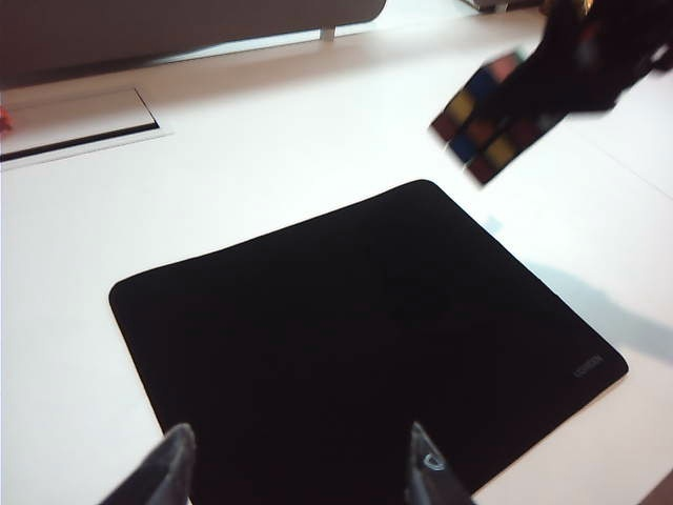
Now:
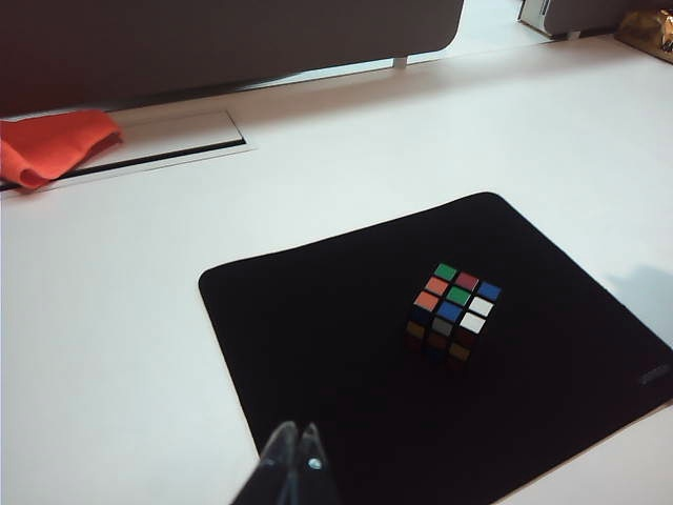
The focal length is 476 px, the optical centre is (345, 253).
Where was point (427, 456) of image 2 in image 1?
[370, 475]
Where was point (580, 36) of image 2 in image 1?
[508, 9]
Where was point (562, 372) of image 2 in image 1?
[501, 371]
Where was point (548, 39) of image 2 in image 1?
[477, 12]
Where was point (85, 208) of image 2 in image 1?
out of view
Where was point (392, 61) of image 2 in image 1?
[319, 33]
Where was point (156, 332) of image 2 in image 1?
[60, 360]
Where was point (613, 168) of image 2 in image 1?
[543, 151]
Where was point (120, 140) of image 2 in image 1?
[9, 126]
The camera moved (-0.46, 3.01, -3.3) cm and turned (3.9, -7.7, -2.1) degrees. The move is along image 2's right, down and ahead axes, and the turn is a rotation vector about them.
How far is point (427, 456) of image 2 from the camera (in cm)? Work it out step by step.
Same point in image 1: (370, 475)
Lens distortion: small
Without the rotation = (370, 475) rotated by (-3.9, 7.7, 2.1) degrees = (428, 522)
Shift in y = 522 - 456 = 66 px
Pixels from centre = 522 - 253 = 269 px
Depth = (focal length · move down - pixels from centre · move ahead) / shift = (476 · 3.01 - 269 · (-3.3)) / 66 = (1432.76 - (-887.7)) / 66 = 2320.46 / 66 = 35.2 cm
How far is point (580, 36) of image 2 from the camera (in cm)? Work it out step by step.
Same point in image 1: (508, 9)
Lens distortion: small
Without the rotation = (508, 9) rotated by (-3.9, 7.7, 2.1) degrees = (585, 43)
Shift in y = 43 - 36 = 7 px, too small to triangulate
Depth ≈ 97.9 cm
